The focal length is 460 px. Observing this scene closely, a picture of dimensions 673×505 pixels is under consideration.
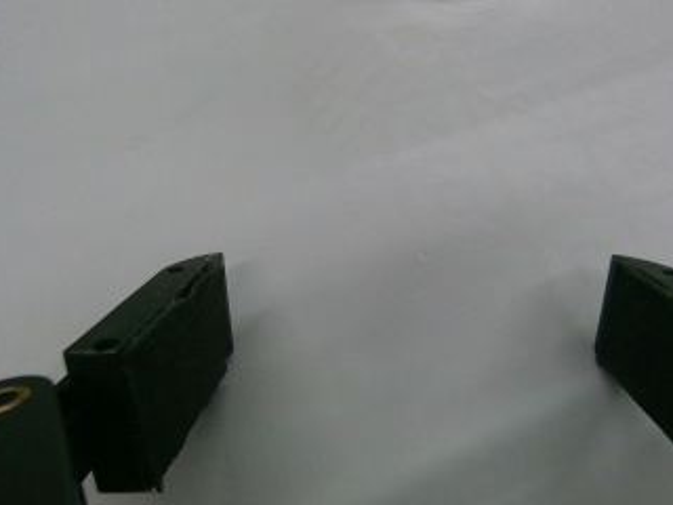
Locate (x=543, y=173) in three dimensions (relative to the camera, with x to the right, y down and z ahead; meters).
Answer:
(0.059, -0.022, 0.125)

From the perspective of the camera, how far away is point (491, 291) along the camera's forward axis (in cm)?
11.0

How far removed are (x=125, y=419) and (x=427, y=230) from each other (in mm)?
82

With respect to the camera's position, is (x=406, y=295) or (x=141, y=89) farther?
(x=141, y=89)

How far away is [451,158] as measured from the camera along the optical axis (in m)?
0.130

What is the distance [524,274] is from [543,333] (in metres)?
0.015

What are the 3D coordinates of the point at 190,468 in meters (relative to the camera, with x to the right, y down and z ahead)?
(-0.031, 0.045, 0.098)

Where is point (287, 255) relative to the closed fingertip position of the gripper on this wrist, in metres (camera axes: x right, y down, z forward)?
(-0.030, -0.007, 0.007)

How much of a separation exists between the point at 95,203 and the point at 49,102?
0.157 feet

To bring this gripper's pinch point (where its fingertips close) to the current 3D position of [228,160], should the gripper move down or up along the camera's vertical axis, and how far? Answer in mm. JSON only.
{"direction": "up", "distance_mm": 34}

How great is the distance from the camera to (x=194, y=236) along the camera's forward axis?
0.125 metres

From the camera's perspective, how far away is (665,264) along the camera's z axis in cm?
11.0

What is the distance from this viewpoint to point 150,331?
0.222 ft

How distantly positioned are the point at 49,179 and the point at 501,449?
0.463ft

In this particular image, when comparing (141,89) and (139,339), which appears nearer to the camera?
(139,339)

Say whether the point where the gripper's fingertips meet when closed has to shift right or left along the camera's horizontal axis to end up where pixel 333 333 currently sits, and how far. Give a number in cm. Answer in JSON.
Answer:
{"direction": "left", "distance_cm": 1.8}

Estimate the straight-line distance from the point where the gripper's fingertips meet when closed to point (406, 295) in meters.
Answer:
0.003

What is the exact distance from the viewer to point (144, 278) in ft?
0.392

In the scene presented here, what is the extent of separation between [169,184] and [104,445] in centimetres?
8.4

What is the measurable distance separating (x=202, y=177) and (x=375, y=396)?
0.078m

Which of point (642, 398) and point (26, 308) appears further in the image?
point (26, 308)

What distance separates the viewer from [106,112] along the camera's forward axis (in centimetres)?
15.0

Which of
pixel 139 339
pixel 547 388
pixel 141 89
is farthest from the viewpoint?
pixel 141 89

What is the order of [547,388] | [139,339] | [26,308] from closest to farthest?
[139,339]
[547,388]
[26,308]

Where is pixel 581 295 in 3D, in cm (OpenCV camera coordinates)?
(6.0, 1.1, 10.8)

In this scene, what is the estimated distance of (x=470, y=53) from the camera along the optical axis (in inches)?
5.91

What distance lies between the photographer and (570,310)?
106 mm
